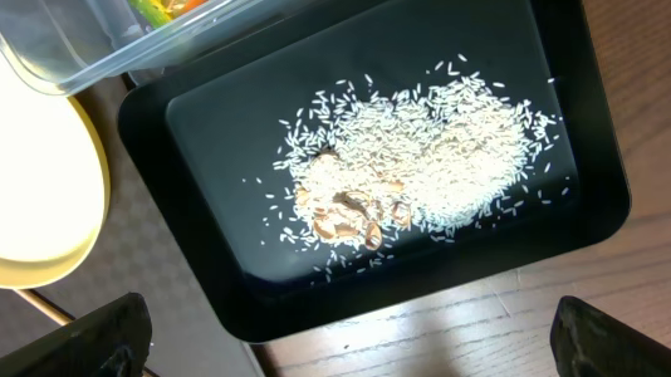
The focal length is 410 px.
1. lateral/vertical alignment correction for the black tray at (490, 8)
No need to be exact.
9 centimetres to the right, then 6 centimetres up
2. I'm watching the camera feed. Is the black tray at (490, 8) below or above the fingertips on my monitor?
above
